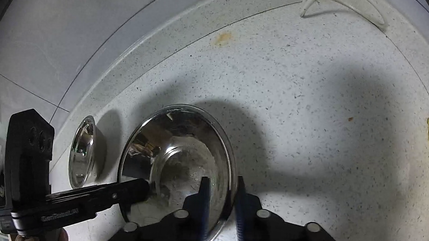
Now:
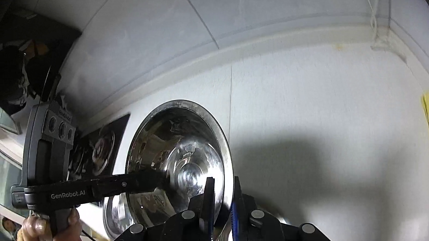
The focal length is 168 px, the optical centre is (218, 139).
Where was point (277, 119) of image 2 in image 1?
hidden
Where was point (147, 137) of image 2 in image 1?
moved
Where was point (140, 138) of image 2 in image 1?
moved
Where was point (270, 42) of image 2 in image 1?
[119, 80]
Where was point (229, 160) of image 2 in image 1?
moved
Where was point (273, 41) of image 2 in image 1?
[122, 76]
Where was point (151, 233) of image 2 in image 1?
on the gripper
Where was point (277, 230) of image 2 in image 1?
on the gripper
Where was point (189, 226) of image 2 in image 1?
on the gripper
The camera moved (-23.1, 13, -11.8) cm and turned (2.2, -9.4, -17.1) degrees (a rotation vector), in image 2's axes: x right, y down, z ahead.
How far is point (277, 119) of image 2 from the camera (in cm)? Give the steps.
Match in image 1: hidden, so can't triangulate
Depth by eye ≈ 31.2 cm
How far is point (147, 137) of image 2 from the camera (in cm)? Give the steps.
Match in image 1: it moved, so can't triangulate
Depth by eye ≈ 16.6 cm
